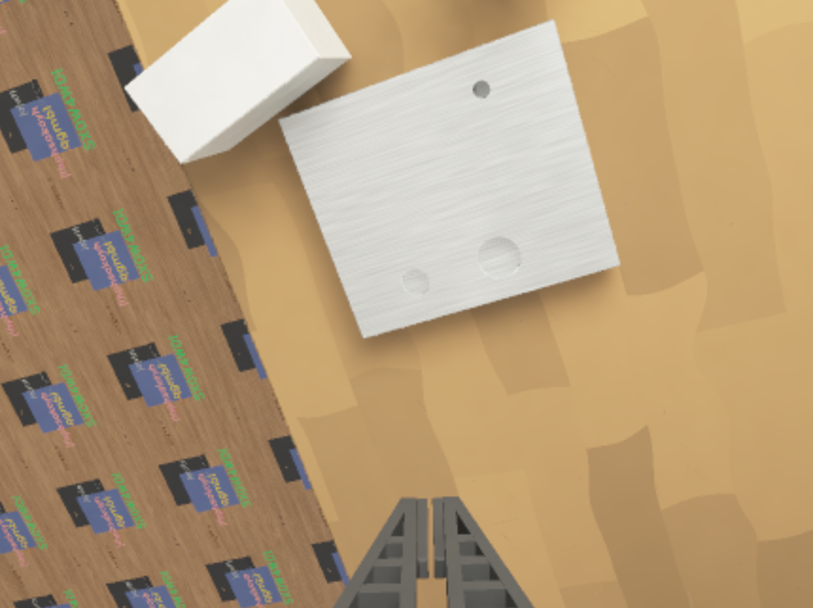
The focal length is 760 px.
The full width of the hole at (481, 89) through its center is 0.009 m.
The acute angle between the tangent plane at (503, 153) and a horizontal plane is 0 deg.
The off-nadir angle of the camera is 20 deg.
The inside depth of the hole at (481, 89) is 0.014 m.
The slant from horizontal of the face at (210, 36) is 0 deg.
